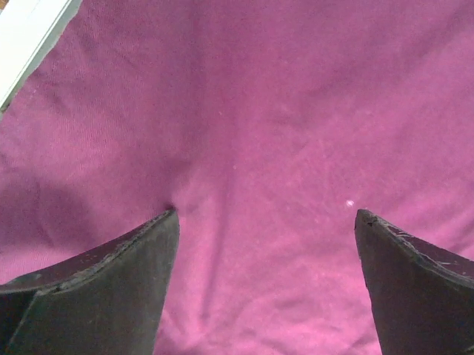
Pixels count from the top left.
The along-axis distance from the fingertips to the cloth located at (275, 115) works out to 54 mm.
